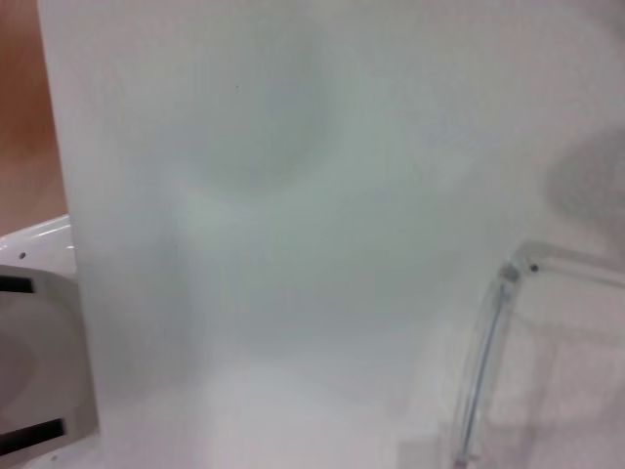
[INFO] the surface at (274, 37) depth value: 10 inches
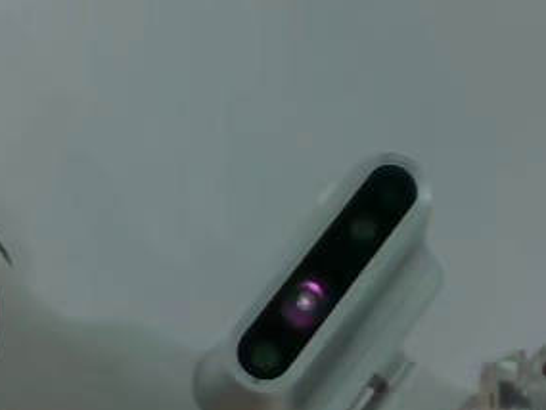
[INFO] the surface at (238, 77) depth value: 27 inches
